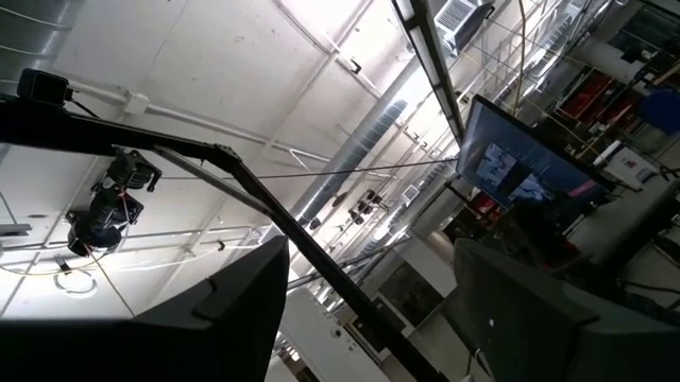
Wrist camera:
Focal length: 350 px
From the lens, point <522, 322> is about 0.07 m away.
Point <318, 137> lies at roughly 3.69 m from the camera.
The real-world distance between point <362, 64> and point <47, 46> is approximately 2.67 m.
The depth at point <190, 154> is 0.79 m.
Judging by eye, point <47, 46> is 1.18 m from the camera.
